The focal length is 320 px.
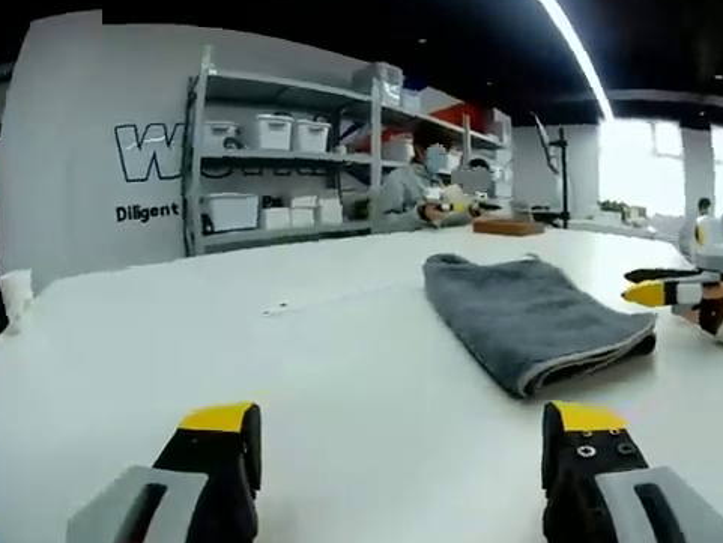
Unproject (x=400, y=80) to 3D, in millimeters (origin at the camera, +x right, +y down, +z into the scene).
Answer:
(354, -1953, 2816)

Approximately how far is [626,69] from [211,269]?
5.099m

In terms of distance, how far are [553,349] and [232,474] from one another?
22.0 centimetres

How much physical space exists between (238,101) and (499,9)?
258.1 centimetres

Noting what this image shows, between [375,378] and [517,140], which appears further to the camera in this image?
[517,140]

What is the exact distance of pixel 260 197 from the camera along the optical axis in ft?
8.920

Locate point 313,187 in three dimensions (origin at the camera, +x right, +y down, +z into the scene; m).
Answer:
(-0.489, -0.832, 3.070)

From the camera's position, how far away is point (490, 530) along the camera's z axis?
0.317ft

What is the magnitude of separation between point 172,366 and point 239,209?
7.138 feet

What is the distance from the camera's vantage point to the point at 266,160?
2532mm

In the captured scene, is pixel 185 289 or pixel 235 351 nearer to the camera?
pixel 235 351

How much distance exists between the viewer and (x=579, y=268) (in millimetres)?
594

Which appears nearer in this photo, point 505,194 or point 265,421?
point 265,421

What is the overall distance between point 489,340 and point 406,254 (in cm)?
56.5

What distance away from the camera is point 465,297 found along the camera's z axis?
0.360m

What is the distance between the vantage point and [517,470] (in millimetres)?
130

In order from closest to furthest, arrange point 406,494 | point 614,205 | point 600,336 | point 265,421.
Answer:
point 406,494, point 265,421, point 600,336, point 614,205

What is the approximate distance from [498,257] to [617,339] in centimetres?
56.5

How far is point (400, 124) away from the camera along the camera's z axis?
3.338 metres

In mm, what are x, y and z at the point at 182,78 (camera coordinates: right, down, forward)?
(-1563, -1585, 2000)

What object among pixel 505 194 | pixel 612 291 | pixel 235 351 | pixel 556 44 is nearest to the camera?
pixel 235 351

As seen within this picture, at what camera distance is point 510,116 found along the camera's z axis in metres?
5.149

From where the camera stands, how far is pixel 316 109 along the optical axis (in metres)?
2.840
